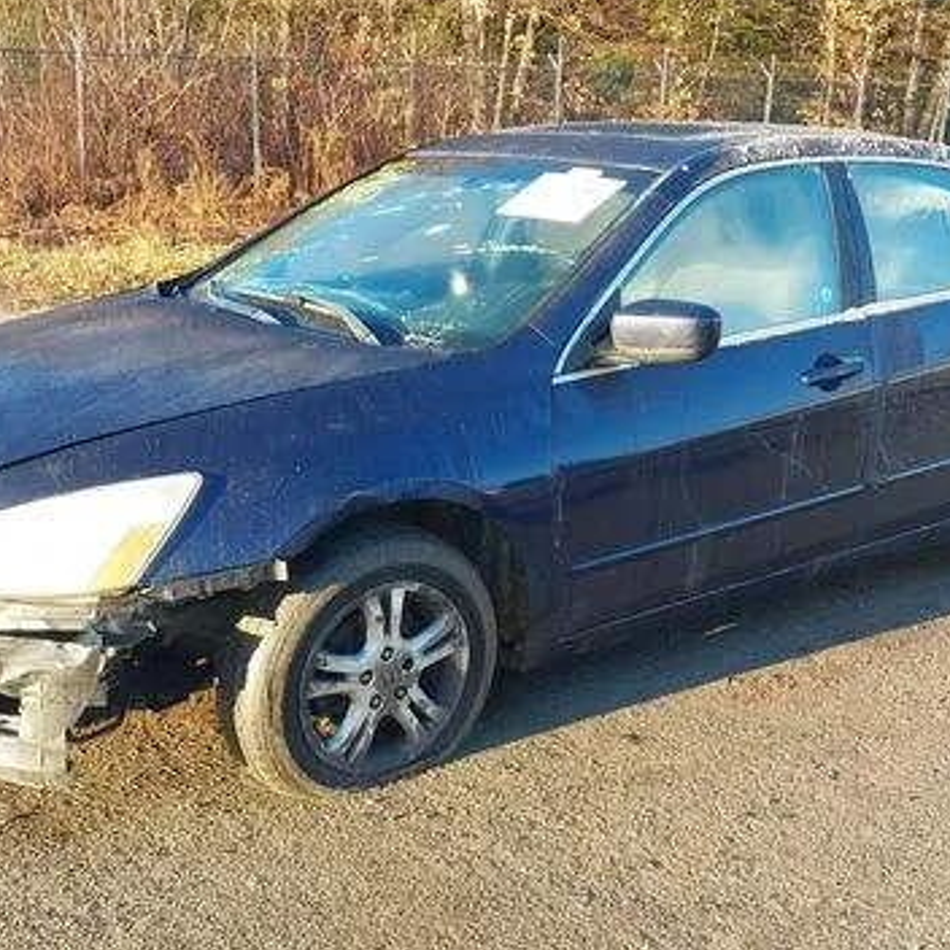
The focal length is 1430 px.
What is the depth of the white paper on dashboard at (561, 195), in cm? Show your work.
Edges: (496, 213), (626, 182)
Actual size ≈ 40.2 cm
Size in the image = sqrt((626 - 496)^2 + (213 - 182)^2) = 134 px
Depth = focal length * actual size / size in the image = 1430 * 40.2 / 134 = 429.0 cm
